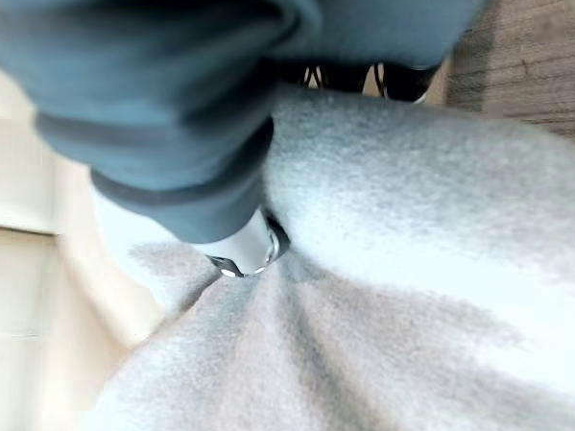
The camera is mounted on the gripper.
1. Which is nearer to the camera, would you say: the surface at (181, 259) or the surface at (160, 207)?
The surface at (160, 207) is closer to the camera.
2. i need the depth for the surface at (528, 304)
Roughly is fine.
About 7 centimeters from the camera.
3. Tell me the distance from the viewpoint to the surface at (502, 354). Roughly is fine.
Approximately 8 centimeters.
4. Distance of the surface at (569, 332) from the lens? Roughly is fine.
Looks like 7 centimeters.
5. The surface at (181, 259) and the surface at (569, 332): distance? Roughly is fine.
roughly 11 centimeters
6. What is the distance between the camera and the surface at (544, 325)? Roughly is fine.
Somewhere near 7 centimeters.
